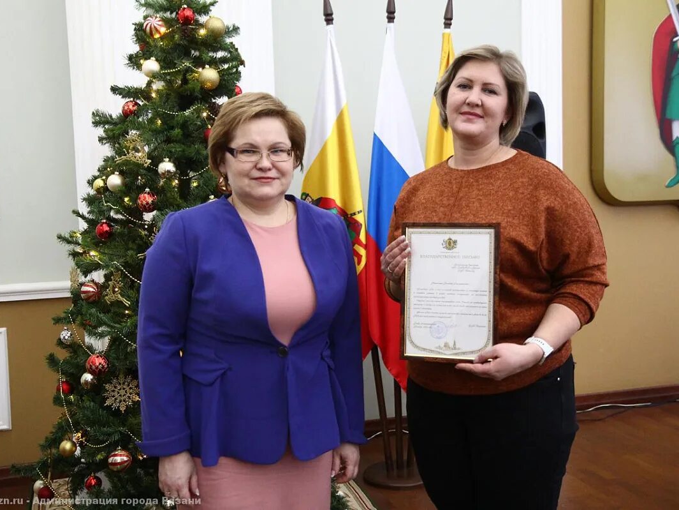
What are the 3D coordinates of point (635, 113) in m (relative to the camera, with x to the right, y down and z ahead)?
(1.73, -0.82, 3.79)

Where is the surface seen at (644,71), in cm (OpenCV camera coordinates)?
(178, -107, 379)

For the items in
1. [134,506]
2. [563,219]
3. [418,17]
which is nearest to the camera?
[563,219]

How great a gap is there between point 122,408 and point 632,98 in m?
3.23

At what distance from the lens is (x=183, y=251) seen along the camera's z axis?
1.33 metres

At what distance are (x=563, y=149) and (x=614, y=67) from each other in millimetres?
538

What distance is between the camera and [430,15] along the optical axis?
346cm

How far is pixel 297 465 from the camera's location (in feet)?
4.66

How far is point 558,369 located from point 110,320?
4.56ft

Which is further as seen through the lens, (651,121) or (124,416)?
(651,121)

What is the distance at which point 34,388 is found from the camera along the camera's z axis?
302 cm

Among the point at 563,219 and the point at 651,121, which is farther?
the point at 651,121

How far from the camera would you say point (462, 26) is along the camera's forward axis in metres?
3.53

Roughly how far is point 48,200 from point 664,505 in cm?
294

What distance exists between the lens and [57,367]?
2.24 metres

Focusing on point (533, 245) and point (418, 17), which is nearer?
point (533, 245)

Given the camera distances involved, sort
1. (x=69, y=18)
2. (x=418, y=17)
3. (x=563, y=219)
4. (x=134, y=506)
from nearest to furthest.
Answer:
1. (x=563, y=219)
2. (x=134, y=506)
3. (x=69, y=18)
4. (x=418, y=17)

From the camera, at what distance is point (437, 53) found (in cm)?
349

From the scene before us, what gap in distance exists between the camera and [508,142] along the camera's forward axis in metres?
1.47

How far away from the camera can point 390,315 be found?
2.87m

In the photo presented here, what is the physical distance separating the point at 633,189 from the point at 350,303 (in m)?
2.87

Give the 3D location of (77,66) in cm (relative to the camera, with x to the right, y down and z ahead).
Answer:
(-114, -82, 287)

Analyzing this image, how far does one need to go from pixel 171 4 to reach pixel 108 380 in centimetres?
129
